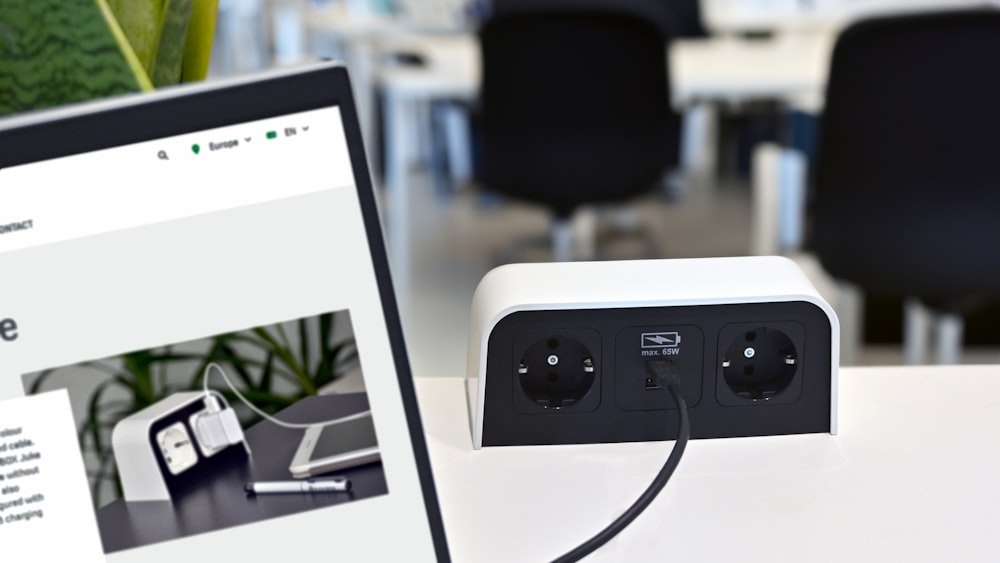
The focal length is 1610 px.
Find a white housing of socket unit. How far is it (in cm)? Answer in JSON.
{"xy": [646, 301], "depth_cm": 85.4}
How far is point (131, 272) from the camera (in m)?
0.700
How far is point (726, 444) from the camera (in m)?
0.878
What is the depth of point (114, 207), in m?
0.694
